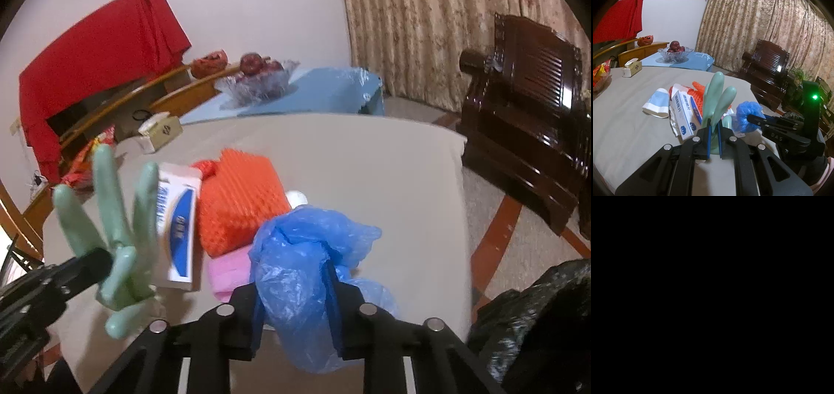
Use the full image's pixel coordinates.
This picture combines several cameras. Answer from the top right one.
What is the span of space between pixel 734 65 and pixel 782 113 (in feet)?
4.942

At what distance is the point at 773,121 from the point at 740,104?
0.297 ft

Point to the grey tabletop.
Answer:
[623, 120]

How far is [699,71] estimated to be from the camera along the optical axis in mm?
499

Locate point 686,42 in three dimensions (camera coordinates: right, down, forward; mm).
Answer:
(-688, -1387, 1905)

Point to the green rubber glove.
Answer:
[718,102]

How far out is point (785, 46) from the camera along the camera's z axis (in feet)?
4.104

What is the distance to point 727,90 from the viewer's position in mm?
94

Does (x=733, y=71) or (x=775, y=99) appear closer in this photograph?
(x=775, y=99)

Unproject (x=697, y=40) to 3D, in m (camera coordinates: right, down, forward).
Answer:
(-0.448, -1.629, 2.158)

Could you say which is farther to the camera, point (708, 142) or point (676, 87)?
point (676, 87)

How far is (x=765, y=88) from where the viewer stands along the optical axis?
1169 mm

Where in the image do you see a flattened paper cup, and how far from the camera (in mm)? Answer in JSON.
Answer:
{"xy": [658, 104], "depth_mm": 219}

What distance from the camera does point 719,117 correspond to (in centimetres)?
10.2

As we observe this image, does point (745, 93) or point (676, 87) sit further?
point (745, 93)

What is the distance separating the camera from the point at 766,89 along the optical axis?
1156 millimetres

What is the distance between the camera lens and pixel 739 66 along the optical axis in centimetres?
205.4

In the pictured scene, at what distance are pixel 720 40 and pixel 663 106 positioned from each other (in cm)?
225.0

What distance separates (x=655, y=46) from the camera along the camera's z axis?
958 mm

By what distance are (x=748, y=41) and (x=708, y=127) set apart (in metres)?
2.156
